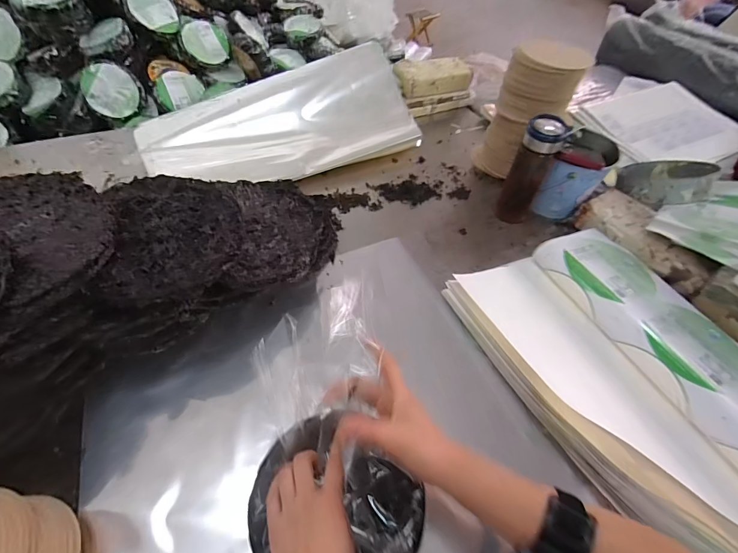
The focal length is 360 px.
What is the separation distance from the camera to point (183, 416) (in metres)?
0.490

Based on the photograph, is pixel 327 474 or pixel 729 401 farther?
pixel 729 401

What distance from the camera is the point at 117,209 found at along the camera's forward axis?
1.506 feet

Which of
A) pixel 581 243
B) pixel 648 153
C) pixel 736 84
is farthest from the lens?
pixel 736 84

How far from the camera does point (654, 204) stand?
27.94 inches

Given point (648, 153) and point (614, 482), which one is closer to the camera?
point (614, 482)

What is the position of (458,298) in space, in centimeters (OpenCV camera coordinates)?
(14.5, 3.5, 57.5)

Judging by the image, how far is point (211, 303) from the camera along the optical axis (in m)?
0.498

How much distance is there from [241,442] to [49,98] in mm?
1412

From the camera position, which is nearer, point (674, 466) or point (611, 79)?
point (674, 466)

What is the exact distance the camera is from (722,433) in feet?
1.503

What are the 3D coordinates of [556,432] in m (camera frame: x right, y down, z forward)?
(0.237, 0.197, 0.450)

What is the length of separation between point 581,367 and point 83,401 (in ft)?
2.277

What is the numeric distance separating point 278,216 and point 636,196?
0.713 meters

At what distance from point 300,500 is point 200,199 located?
39.4 cm

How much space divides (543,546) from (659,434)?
31.1 centimetres

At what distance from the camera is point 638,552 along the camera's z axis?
0.277 meters

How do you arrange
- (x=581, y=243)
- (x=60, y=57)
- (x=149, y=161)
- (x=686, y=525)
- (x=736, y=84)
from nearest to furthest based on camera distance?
1. (x=686, y=525)
2. (x=581, y=243)
3. (x=149, y=161)
4. (x=736, y=84)
5. (x=60, y=57)

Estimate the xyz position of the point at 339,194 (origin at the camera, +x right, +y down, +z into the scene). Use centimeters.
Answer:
(-6.3, -18.0, 77.5)

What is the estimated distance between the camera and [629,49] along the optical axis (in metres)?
1.246

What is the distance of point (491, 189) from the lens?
810mm

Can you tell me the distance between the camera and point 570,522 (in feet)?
0.946

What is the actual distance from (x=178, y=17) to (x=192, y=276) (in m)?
1.370
